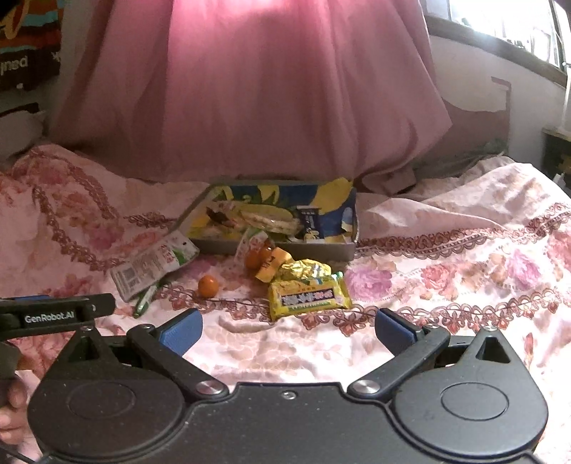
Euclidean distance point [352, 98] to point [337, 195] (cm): 26.7
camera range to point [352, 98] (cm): 59.5
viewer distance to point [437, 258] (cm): 42.6
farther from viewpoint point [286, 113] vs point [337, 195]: point [286, 113]
